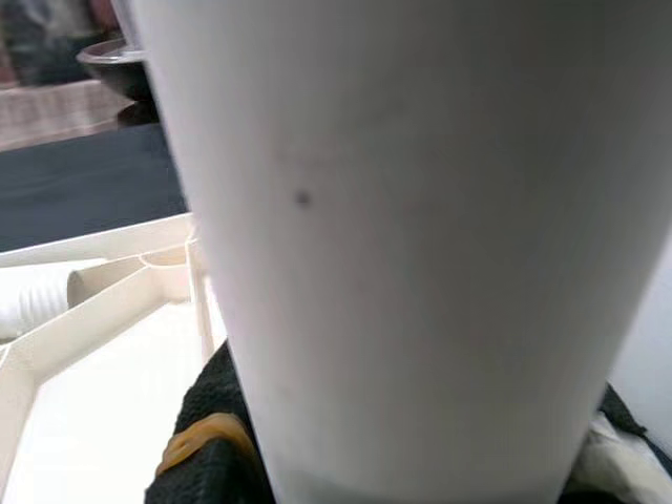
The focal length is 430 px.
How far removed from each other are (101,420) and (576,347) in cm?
20.0

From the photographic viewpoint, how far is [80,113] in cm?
73.6

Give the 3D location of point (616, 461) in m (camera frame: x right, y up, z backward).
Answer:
(0.042, -0.032, -0.063)

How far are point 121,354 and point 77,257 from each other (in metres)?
0.073

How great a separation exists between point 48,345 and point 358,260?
0.221 meters

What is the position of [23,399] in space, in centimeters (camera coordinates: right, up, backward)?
(-14.4, -7.0, -19.2)

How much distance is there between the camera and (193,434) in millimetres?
62

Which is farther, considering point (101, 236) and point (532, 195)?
point (101, 236)

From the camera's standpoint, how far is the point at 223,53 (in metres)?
0.041

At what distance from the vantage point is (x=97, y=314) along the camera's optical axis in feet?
0.723

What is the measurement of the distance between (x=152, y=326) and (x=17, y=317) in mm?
63

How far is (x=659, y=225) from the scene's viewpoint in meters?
0.049

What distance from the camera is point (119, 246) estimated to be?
0.844 feet

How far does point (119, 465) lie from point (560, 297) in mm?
184

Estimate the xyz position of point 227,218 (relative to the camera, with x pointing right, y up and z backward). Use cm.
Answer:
(-1.3, 0.4, -5.0)

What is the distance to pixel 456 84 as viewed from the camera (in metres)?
0.038

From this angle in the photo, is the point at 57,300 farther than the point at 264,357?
Yes

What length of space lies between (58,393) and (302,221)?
21.2cm

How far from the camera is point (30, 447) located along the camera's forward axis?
17.5 centimetres

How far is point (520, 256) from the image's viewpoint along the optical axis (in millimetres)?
45

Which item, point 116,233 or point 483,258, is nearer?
point 483,258
